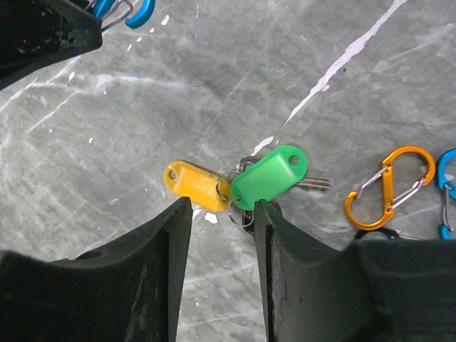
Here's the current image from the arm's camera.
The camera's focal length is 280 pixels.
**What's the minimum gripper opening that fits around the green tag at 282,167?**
Approx. 0.022m

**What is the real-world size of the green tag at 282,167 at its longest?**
Approx. 0.049m

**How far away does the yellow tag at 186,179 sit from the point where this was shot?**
Approx. 0.178m

